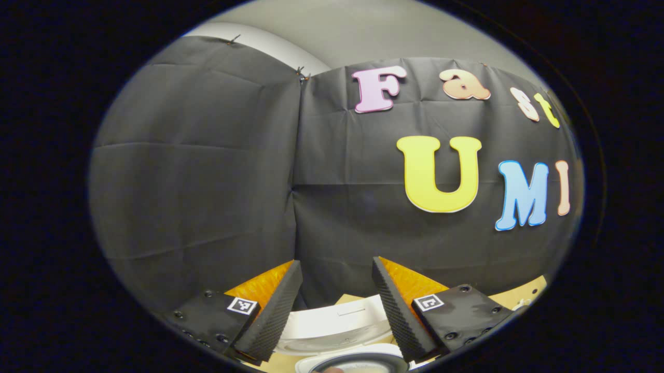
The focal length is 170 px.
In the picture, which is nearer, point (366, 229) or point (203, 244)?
point (203, 244)

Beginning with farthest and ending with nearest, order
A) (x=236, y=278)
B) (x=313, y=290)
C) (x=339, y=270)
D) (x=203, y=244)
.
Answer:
(x=313, y=290), (x=339, y=270), (x=236, y=278), (x=203, y=244)

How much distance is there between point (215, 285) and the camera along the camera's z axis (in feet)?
1.446

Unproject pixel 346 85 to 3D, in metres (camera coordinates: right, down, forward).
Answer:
(0.079, -0.686, 0.792)

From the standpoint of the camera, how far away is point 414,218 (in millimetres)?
583

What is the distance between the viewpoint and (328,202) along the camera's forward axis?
0.772 m

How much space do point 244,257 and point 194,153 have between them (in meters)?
0.525

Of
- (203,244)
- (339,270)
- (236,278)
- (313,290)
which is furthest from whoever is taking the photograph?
(313,290)

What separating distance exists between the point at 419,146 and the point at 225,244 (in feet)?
2.960

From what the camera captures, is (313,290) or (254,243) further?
(313,290)

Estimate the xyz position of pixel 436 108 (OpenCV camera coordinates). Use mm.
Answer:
(456, -404, 545)

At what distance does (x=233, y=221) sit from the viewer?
0.578 metres

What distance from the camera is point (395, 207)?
0.621m

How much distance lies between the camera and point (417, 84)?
0.584 meters

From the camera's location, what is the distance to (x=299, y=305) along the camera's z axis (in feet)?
2.684

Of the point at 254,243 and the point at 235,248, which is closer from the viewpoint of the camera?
the point at 235,248

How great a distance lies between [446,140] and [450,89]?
32.1 centimetres

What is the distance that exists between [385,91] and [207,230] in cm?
106.9

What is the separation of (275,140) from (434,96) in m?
0.821

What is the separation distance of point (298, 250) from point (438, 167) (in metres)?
0.816

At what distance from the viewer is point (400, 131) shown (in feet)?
2.071

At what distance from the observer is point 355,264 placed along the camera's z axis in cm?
68.0

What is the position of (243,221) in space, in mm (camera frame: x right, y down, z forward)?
(-379, 157, 613)
